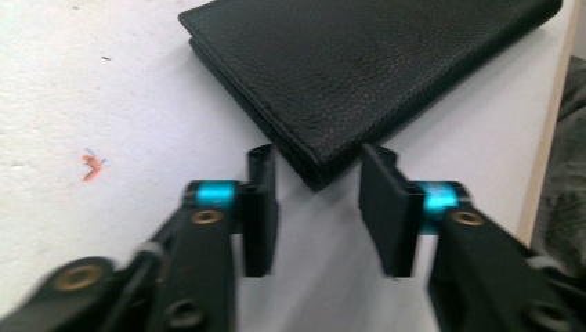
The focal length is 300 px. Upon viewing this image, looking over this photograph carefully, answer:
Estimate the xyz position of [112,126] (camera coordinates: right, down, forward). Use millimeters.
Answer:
(-72, -16, 119)

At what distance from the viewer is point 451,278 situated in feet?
0.211

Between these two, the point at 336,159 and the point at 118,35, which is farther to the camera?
the point at 118,35

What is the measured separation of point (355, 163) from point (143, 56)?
0.356ft

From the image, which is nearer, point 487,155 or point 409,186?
point 409,186

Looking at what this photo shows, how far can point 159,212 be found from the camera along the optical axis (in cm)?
10.5

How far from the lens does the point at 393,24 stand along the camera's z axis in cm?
14.0

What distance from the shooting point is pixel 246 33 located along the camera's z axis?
5.15 inches

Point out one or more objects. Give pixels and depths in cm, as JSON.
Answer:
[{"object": "wallet", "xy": [360, 68], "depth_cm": 12.5}]

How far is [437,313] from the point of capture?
73 millimetres

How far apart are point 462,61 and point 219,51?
0.106 meters

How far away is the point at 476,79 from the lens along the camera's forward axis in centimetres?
15.2

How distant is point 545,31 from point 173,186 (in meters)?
0.223

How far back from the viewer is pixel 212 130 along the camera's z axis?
12.3 centimetres

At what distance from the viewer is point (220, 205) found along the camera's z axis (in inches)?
2.99

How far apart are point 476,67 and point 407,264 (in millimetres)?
110

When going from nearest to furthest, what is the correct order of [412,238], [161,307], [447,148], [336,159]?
[161,307] < [412,238] < [336,159] < [447,148]

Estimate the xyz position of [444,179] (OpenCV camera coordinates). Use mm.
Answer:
(62, 5, 122)
